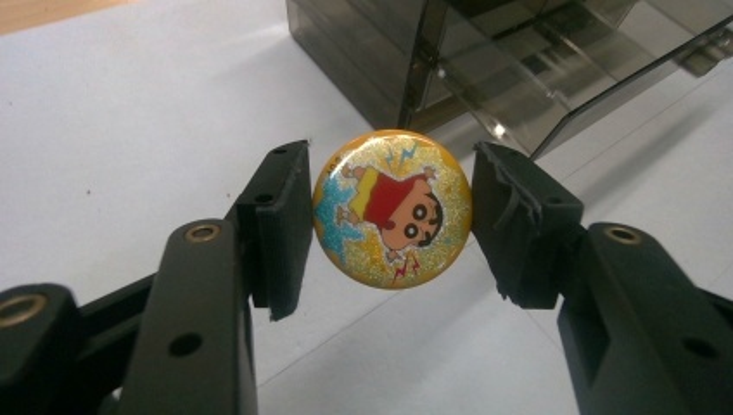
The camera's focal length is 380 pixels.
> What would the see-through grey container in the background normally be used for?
It is normally used for storing and organizing small items.
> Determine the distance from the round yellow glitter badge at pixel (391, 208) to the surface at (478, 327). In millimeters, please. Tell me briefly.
Best guess: 117 millimetres.
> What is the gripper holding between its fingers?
a round cartoon badge
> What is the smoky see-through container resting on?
a white surface
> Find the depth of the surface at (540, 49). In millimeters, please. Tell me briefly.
Roughly 291 millimetres.
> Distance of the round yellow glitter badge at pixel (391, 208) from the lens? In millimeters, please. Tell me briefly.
Roughly 95 millimetres from the viewpoint.
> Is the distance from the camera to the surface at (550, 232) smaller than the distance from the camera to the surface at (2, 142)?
yep
